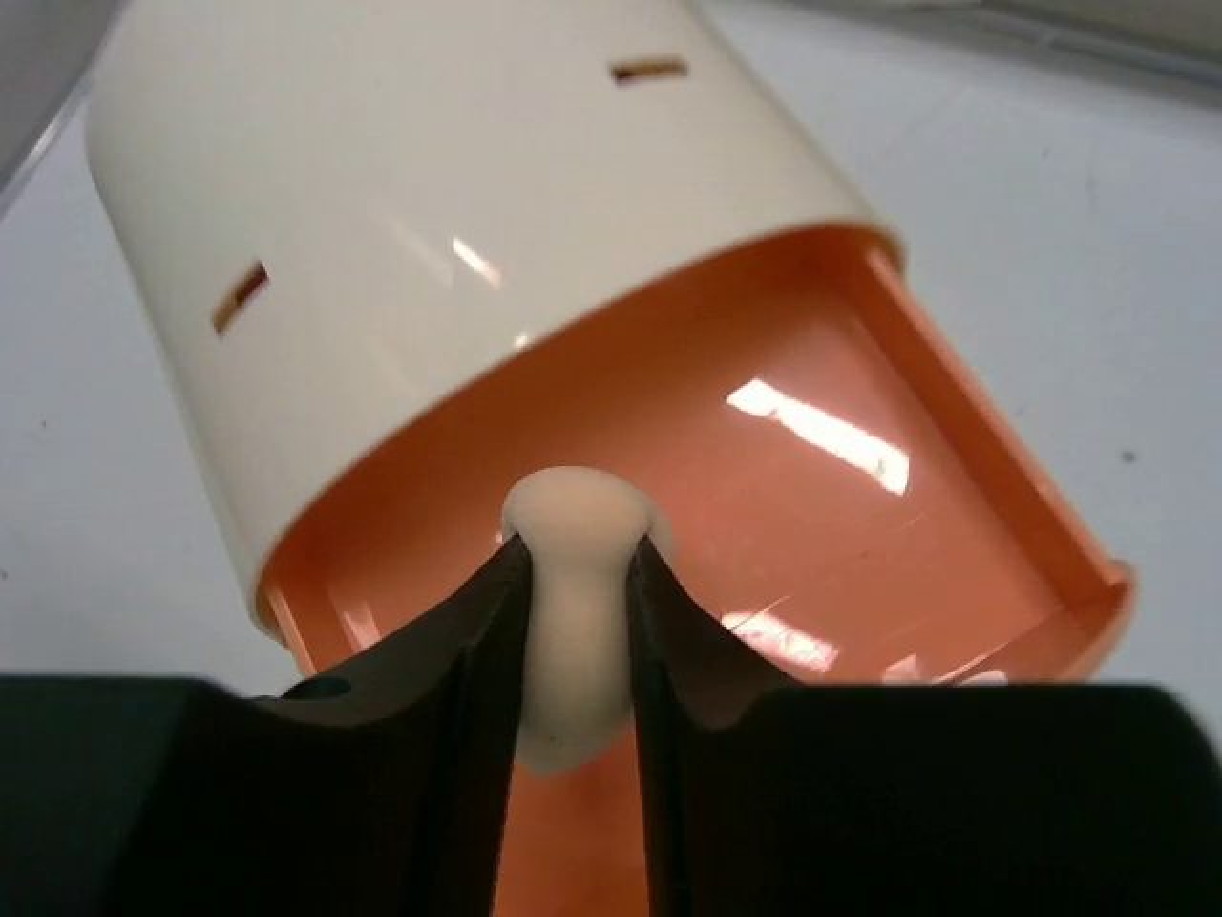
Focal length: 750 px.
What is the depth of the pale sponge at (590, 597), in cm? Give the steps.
Real size ≈ 5.6 cm
Opposite edges: (582, 468), (601, 750)
Size in the image = √((601 - 582)² + (750 - 468)²) = 283 px
Depth = focal length × real size / size in the image = 750 × 5.6 / 283 = 14.8 cm
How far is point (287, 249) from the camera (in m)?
0.17
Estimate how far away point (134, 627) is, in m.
0.42
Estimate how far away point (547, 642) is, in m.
0.14
